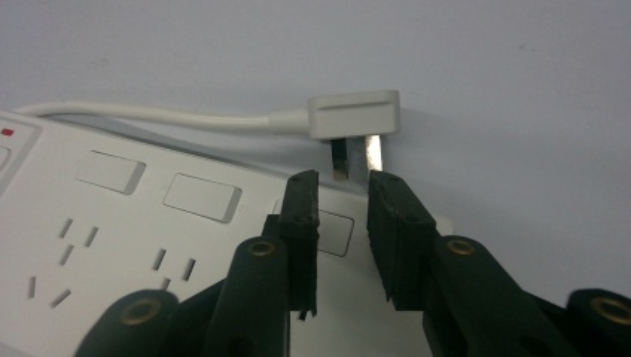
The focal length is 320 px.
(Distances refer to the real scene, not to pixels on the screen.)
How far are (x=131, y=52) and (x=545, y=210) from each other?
9.08 inches

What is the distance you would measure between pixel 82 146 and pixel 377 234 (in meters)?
0.134

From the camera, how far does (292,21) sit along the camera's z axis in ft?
0.603

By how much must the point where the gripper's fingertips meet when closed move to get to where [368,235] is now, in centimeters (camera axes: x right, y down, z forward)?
(1.0, 1.1, 0.0)

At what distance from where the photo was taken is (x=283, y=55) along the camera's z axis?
0.577 feet

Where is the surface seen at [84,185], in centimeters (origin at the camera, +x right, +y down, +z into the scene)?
(-9.6, 0.3, 13.4)

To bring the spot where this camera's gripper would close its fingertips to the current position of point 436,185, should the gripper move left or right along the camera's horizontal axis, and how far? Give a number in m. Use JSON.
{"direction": "right", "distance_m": 0.044}

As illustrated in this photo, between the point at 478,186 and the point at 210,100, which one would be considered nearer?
the point at 478,186

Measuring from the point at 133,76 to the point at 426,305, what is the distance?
193 millimetres

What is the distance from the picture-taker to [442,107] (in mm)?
153

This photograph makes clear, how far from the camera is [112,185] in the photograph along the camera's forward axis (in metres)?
0.132

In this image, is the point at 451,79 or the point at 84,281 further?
the point at 451,79

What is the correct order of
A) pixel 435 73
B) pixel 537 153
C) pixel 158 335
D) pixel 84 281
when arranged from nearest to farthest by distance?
pixel 158 335
pixel 84 281
pixel 537 153
pixel 435 73

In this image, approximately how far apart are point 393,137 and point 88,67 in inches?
7.25

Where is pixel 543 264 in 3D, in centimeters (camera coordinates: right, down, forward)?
(8.9, 3.3, 12.4)

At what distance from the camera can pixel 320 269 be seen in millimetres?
110

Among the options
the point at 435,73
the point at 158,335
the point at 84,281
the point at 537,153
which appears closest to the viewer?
the point at 158,335

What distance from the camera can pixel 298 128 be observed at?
134mm

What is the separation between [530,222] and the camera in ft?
0.428

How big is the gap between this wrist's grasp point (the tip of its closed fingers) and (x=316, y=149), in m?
0.048

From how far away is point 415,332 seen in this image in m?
0.100

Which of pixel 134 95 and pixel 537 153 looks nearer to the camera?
pixel 537 153

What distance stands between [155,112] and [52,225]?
2.45 inches

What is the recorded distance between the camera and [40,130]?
147 mm

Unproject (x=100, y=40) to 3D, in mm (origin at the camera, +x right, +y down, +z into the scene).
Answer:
(-133, -86, 199)

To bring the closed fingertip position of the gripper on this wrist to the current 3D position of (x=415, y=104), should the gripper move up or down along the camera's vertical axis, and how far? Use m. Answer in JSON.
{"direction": "up", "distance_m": 0.044}

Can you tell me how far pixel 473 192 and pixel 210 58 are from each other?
154 millimetres
